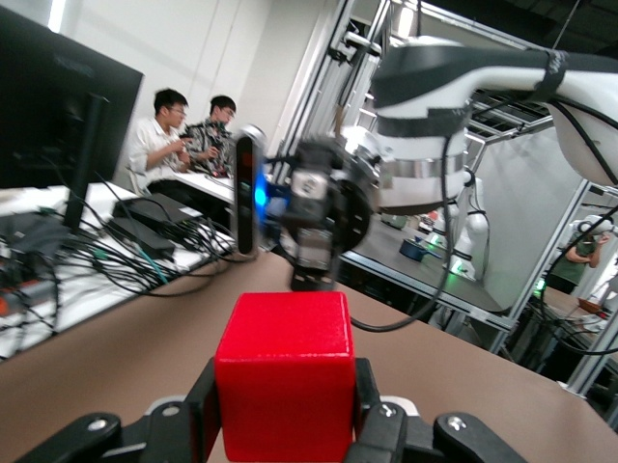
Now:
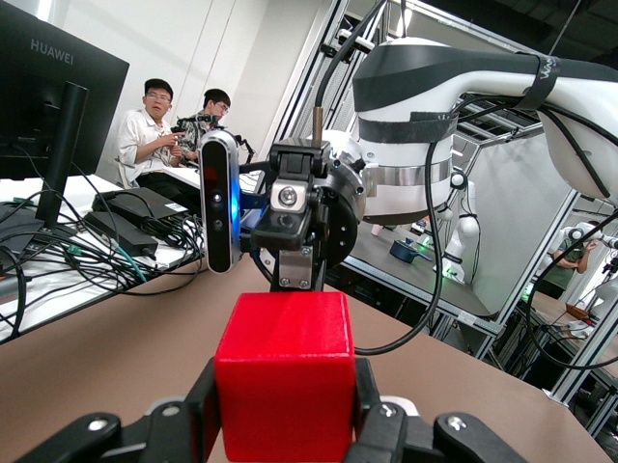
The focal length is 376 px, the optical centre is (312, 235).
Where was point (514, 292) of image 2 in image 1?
[525, 288]
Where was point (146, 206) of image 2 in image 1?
[163, 211]
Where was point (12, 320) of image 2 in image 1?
[48, 321]
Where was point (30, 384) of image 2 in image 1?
[70, 379]
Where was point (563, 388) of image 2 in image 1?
[578, 382]
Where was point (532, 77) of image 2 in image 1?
[542, 71]
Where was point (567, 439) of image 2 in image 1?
[585, 430]
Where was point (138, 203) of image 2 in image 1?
[156, 208]
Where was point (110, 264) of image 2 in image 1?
[133, 267]
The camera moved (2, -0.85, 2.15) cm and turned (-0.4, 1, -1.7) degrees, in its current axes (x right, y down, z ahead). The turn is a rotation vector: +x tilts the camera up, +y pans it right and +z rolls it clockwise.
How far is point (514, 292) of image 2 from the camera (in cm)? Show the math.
Same point in image 1: (525, 288)
Lens distortion: small
Corrected for the turn = (525, 288) rotated by (0.4, -1, 1.7) degrees = (515, 291)
Parallax in x = 515 − 514 = 1 px, too small to triangulate
Estimated depth ≈ 182.8 cm
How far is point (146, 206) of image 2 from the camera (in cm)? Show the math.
Same point in image 1: (163, 211)
Lens distortion: small
Corrected for the turn = (163, 211) rotated by (0.4, -1, 1.7) degrees = (156, 204)
Parallax in x = 156 − 146 = 10 px
Pixels from centre = 156 − 312 = -156 px
Depth = (focal length × move right − pixels from centre × move ahead) ÷ parallax = (376 × 2 − (-156) × 2.15) ÷ 10 = (752 − (-335.4)) ÷ 10 = 1087.4 ÷ 10 = 108.7 cm
